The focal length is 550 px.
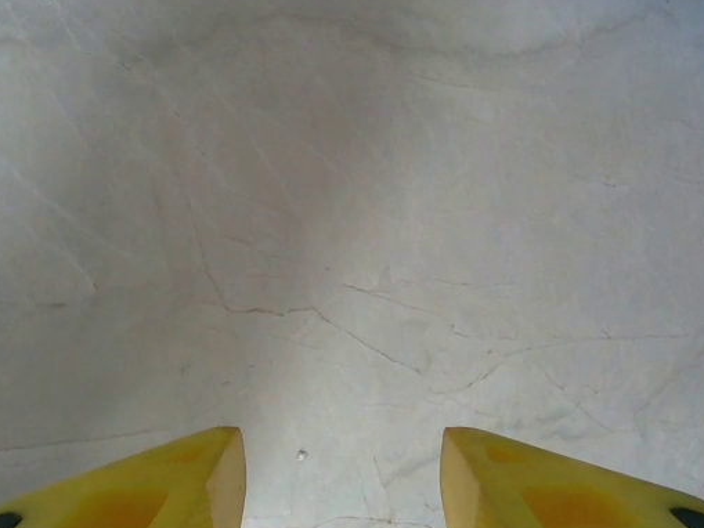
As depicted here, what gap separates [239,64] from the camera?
0.206 metres

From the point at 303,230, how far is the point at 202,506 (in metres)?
0.158

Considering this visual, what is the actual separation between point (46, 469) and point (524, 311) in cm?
21.2

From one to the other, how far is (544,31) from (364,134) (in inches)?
4.40

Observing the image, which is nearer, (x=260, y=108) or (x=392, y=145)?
(x=260, y=108)

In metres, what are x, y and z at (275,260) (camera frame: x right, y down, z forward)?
(-0.030, -0.001, 0.216)

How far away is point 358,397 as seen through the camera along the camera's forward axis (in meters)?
0.233

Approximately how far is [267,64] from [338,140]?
41 mm

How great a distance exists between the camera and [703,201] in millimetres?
314

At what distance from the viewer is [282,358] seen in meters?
0.219

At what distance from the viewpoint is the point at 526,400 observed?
0.884 feet

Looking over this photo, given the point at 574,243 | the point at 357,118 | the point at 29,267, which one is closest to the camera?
the point at 29,267

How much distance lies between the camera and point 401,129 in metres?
0.235

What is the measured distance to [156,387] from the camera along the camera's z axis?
0.200 meters

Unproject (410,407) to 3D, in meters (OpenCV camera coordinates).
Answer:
(0.026, 0.064, 0.244)

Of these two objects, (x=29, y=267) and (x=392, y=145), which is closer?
(x=29, y=267)

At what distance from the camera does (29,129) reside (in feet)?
0.588
